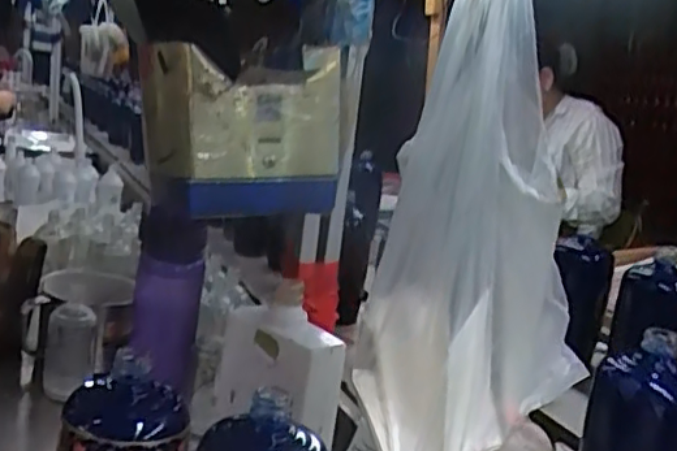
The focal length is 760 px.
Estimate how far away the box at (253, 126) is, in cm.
65.0
